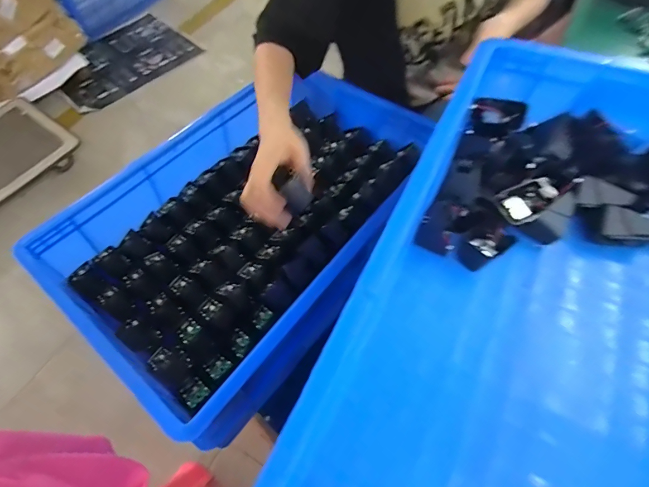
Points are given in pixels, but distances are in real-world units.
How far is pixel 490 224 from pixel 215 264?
397 mm

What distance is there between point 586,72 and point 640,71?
5.3cm

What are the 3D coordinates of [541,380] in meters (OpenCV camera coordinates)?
(0.216, 0.139, 0.398)

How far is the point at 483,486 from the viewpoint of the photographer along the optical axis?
14.03 inches

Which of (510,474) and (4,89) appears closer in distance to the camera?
(510,474)

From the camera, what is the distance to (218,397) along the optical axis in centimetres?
41.1

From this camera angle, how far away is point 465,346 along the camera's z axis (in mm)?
423

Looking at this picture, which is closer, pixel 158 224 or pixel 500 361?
pixel 500 361

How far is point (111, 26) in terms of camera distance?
2032 mm

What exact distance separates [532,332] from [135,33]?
7.508 feet

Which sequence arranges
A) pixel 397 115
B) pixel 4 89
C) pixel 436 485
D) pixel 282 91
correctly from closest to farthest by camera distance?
pixel 436 485
pixel 282 91
pixel 397 115
pixel 4 89

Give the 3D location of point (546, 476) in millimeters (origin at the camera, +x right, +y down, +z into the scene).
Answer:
(197, 209, 355)

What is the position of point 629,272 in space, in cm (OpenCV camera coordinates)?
(34.5, 3.3, 46.3)

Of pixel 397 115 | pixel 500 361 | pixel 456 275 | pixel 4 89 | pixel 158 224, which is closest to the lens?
pixel 500 361

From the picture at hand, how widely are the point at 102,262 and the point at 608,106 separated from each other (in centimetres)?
75.0

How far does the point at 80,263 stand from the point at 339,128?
582 mm

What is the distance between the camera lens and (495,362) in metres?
0.414

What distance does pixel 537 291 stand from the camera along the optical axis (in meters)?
0.466

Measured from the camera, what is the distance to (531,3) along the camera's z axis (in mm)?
682

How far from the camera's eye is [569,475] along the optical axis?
0.354 m

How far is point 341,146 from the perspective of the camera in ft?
2.439

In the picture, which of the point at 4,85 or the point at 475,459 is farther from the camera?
the point at 4,85

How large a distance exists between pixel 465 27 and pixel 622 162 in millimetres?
337
